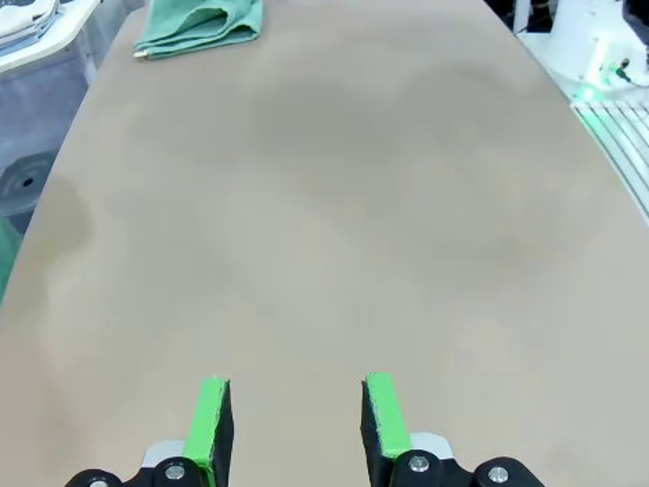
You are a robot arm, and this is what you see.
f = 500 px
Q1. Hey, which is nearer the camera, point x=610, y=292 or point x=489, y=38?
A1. point x=610, y=292

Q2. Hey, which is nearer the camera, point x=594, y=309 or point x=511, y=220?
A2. point x=594, y=309

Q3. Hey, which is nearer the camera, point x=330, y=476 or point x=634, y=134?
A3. point x=330, y=476

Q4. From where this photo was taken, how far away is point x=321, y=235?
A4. approximately 413 millimetres

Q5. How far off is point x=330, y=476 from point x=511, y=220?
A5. approximately 255 millimetres

